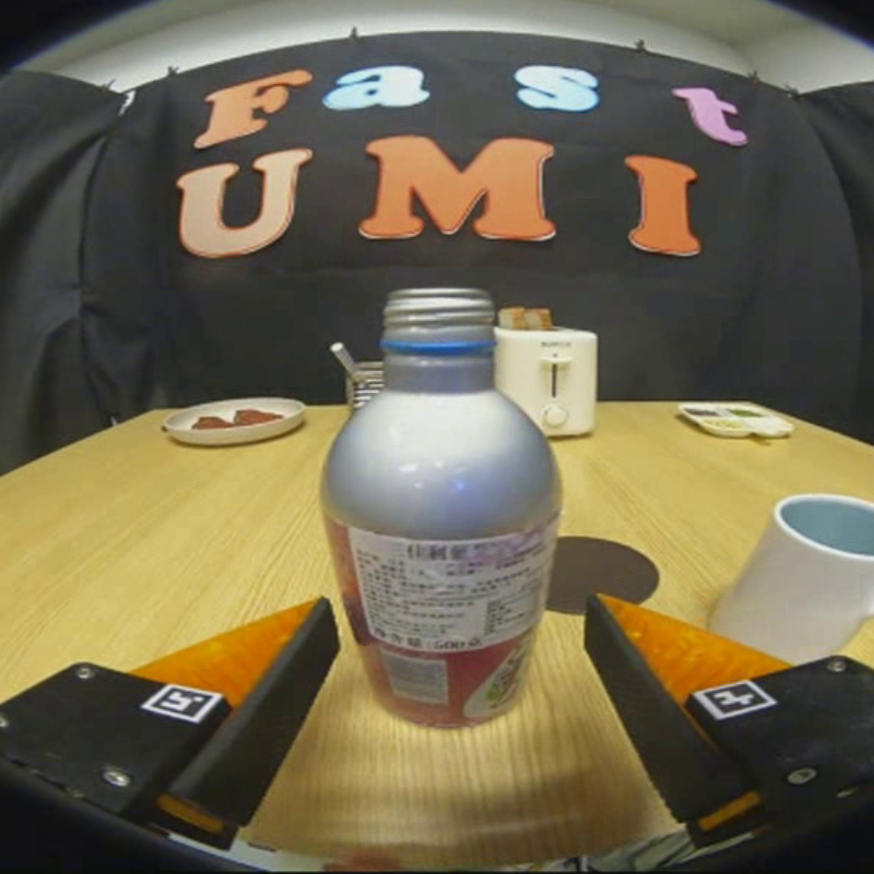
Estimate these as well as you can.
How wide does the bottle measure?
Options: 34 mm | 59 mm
59 mm
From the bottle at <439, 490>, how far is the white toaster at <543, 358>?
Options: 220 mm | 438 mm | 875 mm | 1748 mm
438 mm
